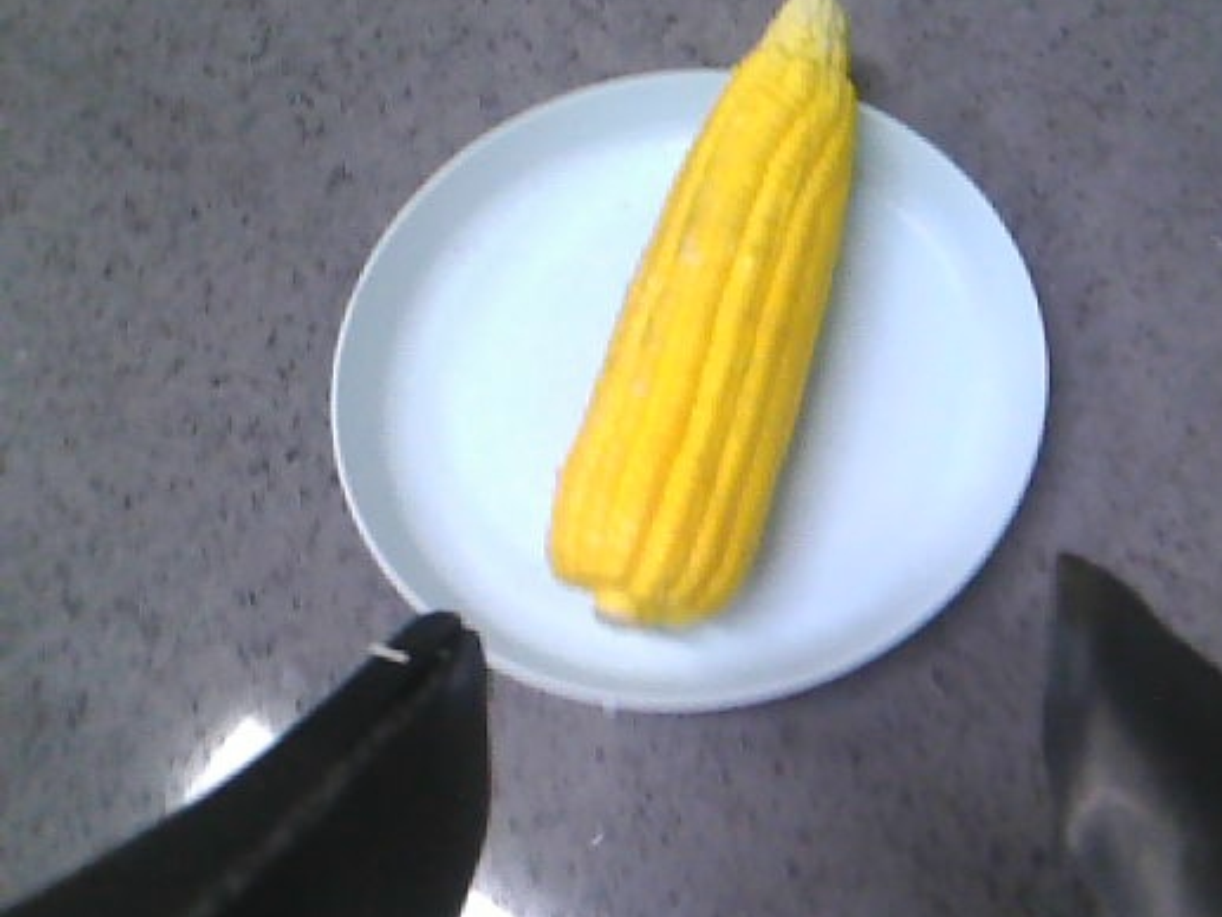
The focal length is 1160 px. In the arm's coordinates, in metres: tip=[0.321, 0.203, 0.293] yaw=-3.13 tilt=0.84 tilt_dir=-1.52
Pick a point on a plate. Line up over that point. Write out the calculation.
Plate: at (485, 296)
Spot straight below the gripper: (821, 851)
Error right in the picture: about -0.089 m
Error up in the picture: about 0.148 m
Picture right, in the arm's axes = (cos(yaw), sin(yaw)) = (cos(-3.13), sin(-3.13)) = (-1.000, -0.012)
Picture up, in the arm's axes = (-sin(yaw), cos(yaw)) = (0.012, -1.000)
Move = error right * picture right + error up * picture up = -0.089 * (-1.000, -0.012) + 0.148 * (0.012, -1.000) = (0.091, -0.147) m
Goal = tip + move = (0.321, 0.203) + (0.091, -0.147) = (0.412, 0.056) m
Length of the move = sqrt(0.091^2 + (-0.147)^2) = 0.173 m
Lined up to begin with (within 0.02 m)? 0.173 >= 0.02, so no
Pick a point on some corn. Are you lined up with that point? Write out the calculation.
Corn: at (674, 462)
Spot straight below the gripper: (821, 851)
Error right in the picture: about -0.029 m
Error up in the picture: about 0.078 m
Picture right, in the arm's axes = (cos(yaw), sin(yaw)) = (cos(-3.13), sin(-3.13)) = (-1.000, -0.012)
Picture up, in the arm's axes = (-sin(yaw), cos(yaw)) = (0.012, -1.000)
Move = error right * picture right + error up * picture up = -0.029 * (-1.000, -0.012) + 0.078 * (0.012, -1.000) = (0.030, -0.078) m
Goal = tip + move = (0.321, 0.203) + (0.030, -0.078) = (0.351, 0.125) m
Length of the move = sqrt(0.030^2 + (-0.078)^2) = 0.084 m
Lined up (within 0.02 m)? 0.084 >= 0.02, so no
